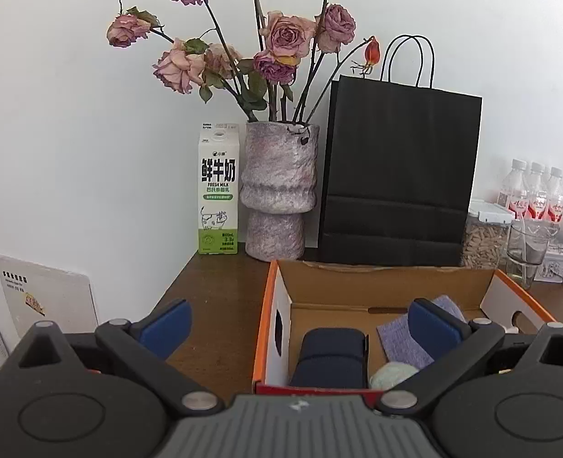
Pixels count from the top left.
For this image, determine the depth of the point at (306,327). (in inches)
16.4 in

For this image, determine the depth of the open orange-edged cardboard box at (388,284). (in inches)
17.3 in

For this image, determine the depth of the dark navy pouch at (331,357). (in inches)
12.2 in

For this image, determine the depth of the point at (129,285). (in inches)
30.7 in

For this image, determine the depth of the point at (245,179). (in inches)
22.3 in

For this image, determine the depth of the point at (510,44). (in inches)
20.6 in

